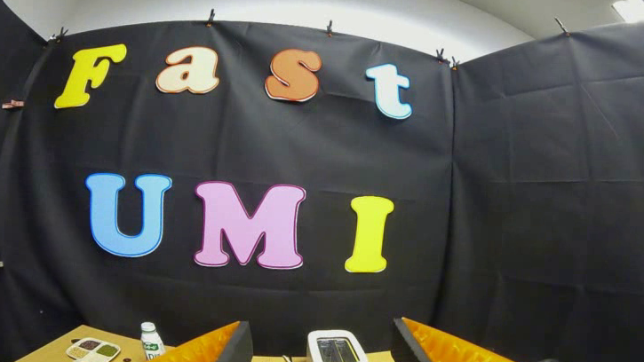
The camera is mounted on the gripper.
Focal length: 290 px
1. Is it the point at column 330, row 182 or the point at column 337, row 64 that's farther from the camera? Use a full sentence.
Depth comparison of the point at column 330, row 182 and the point at column 337, row 64: the farther is the point at column 337, row 64.
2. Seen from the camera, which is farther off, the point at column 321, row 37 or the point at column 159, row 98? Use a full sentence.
Of the point at column 321, row 37 and the point at column 159, row 98, the one sitting further away is the point at column 321, row 37.
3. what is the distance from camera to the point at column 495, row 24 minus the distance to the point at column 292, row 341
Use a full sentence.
The point at column 495, row 24 is farther from the camera than the point at column 292, row 341 by 120.4 cm.
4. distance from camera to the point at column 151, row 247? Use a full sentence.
In camera coordinates, the point at column 151, row 247 has a depth of 84.8 cm.
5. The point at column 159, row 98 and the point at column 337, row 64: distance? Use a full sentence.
Going straight from the point at column 159, row 98 to the point at column 337, row 64 covers 81.1 cm.
